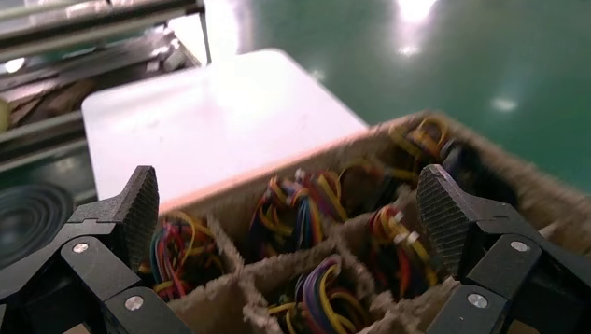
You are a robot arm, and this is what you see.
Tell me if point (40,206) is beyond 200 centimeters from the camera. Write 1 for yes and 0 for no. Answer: 0
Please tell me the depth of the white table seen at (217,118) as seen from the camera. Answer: Approximately 91.2 centimeters.
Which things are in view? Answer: Bundles of coloured wires, a divided cardboard box, a white flat surface, a green floor and two black gripper fingers are in view.
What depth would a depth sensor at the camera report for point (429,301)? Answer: 32.1 centimeters.
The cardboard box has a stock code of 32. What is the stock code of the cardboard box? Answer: 32
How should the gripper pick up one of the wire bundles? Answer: Gently, without snagging neighbouring wires.
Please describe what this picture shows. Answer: A two-fingered black gripper is positioned over a divided cardboard box holding bundles of multicoloured wires, with a white flat surface and a green floor behind it.
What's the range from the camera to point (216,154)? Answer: Point (216,154) sits about 82.2 centimeters away.
